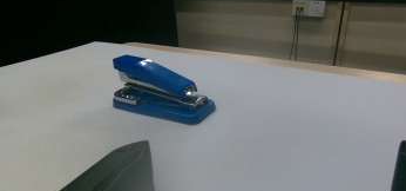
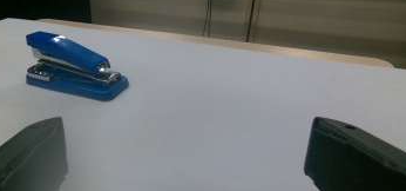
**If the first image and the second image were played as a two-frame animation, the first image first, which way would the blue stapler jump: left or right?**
Left.

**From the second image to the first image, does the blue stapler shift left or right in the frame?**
Right.

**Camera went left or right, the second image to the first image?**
Left.

